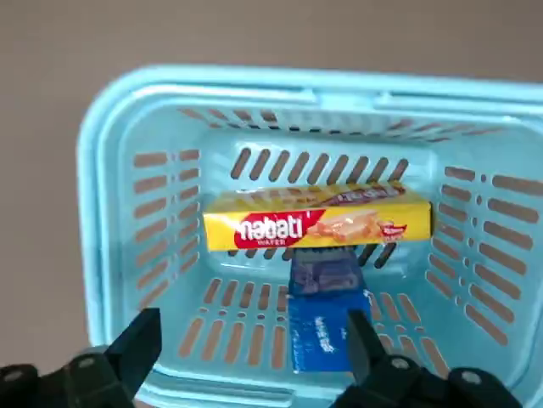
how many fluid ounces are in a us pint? there are 16 us fluid ounces in a us pint.
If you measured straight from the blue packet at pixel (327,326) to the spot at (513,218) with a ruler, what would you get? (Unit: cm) The estimated distance from the spot at (513,218) to the blue packet at pixel (327,326) is 16.3 cm.
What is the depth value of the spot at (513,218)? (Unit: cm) The z-distance from the camera to the spot at (513,218) is 24.4 cm.
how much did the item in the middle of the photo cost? i can't tell what it cost, since no price is visible in the photo.
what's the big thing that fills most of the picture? it's a light blue plastic basket with slots in its sides and bottom.
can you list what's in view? there's a light blue basket holding a yellow and red nabati box and a blue packet, plus black gripper fingers at the bottom edge.
